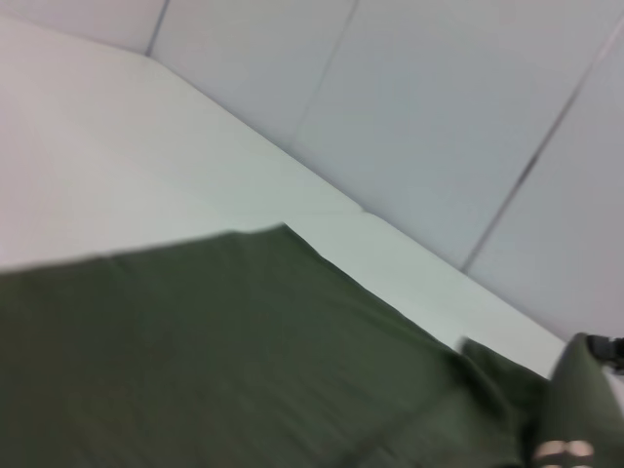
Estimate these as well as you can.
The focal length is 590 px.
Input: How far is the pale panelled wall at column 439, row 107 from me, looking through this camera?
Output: approx. 92.1 cm
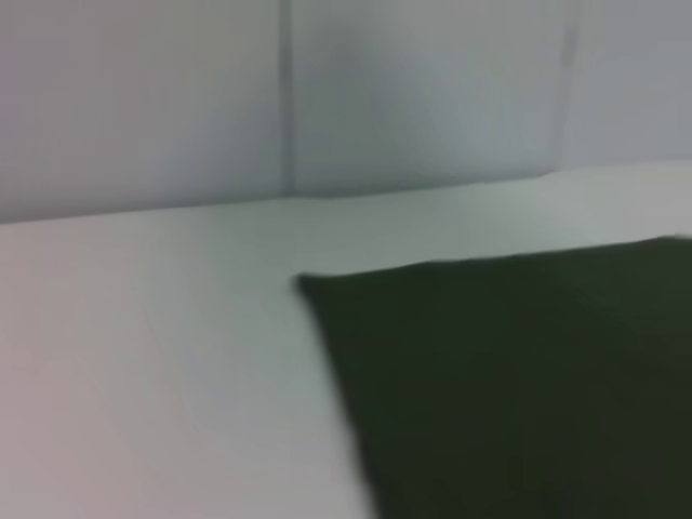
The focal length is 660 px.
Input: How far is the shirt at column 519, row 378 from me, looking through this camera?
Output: approx. 49.6 cm
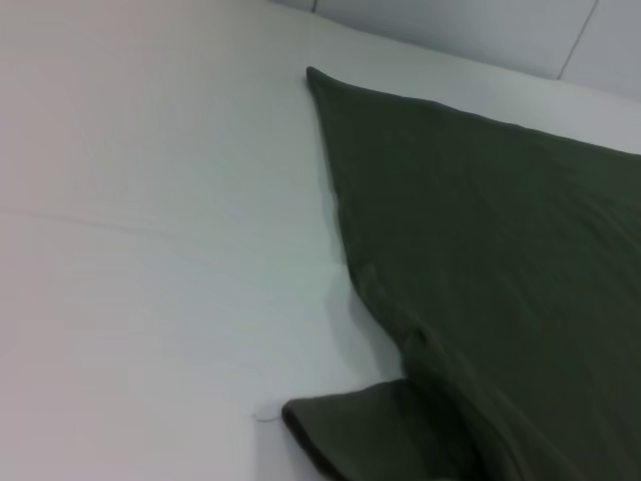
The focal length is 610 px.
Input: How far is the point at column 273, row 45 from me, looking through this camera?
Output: approx. 66.3 cm
